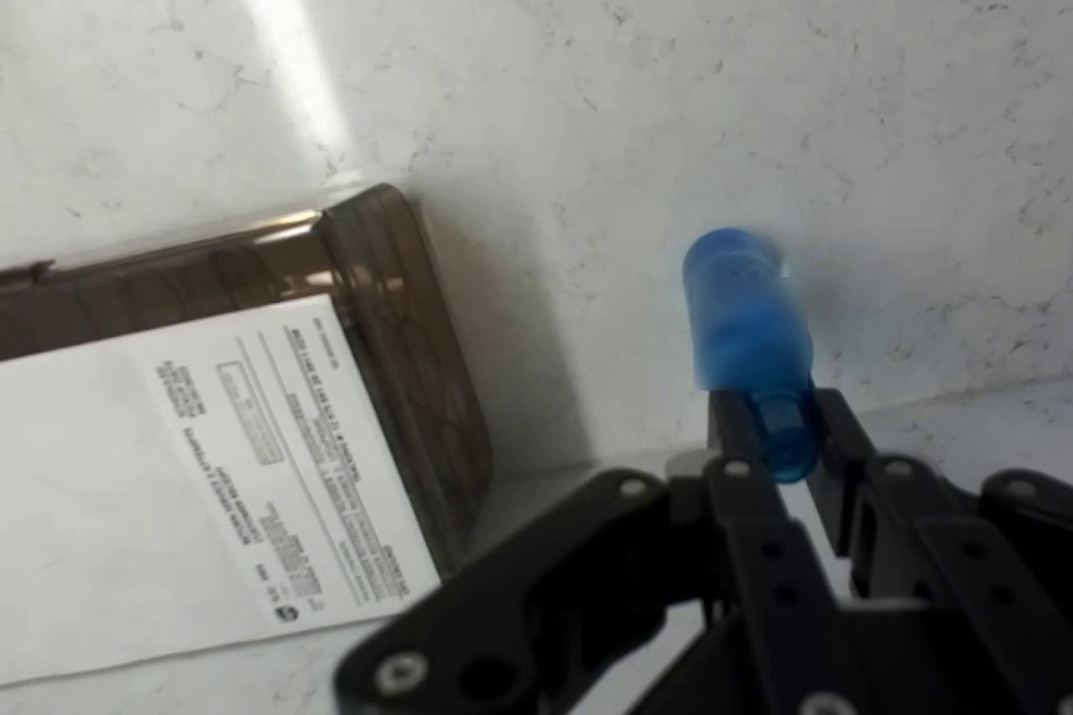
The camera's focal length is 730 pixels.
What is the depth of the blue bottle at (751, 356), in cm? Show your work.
Actual span ≈ 2.9 cm
Edges: (696, 364), (811, 348)
Apparent span = √((811 − 696)² + (364 − 348)²) = 116 px
Depth = focal length × actual span ÷ apparent span = 730 × 2.9 ÷ 116 = 18.2 cm
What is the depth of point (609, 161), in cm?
25.9
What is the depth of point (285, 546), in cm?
23.4
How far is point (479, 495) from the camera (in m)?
0.276
